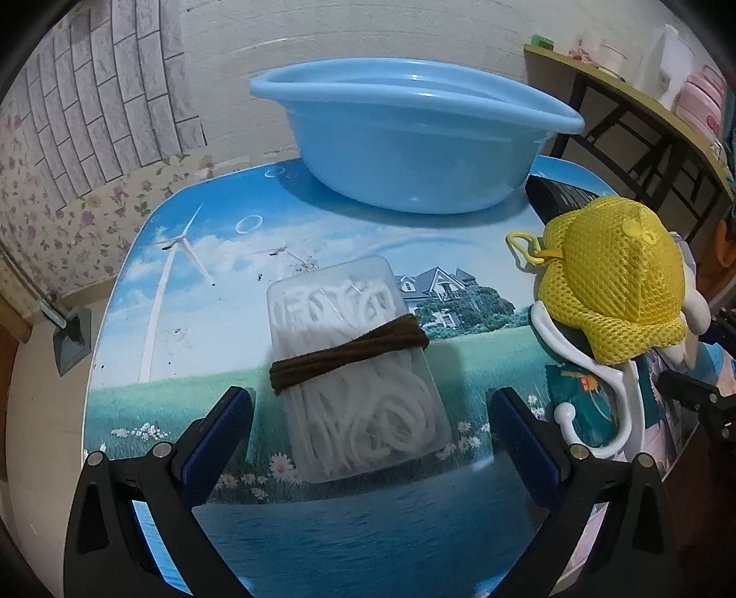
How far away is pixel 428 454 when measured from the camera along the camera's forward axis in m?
0.10

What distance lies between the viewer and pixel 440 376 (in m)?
0.12

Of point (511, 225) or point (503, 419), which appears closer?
point (503, 419)

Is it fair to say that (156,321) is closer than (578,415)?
No

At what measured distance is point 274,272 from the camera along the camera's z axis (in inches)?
6.20

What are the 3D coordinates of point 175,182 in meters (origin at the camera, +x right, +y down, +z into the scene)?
(-0.554, -0.361, 0.608)

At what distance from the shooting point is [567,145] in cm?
68.9

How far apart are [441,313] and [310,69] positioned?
261mm

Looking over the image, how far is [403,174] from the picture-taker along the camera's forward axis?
0.14 m

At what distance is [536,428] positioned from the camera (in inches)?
2.81

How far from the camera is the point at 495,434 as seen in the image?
0.341ft

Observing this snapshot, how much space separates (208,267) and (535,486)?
20.2cm

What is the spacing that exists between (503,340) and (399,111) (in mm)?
120

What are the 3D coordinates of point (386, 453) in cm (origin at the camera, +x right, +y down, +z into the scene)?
(0.6, 5.4, 9.5)

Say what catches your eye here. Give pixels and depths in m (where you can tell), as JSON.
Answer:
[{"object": "light blue basin", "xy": [414, 142], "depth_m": 0.122}, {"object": "white hook", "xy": [634, 410]}, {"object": "shelf", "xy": [644, 110]}]

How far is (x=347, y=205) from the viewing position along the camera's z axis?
0.642 feet

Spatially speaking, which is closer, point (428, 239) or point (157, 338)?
point (157, 338)

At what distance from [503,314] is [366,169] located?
0.11 m
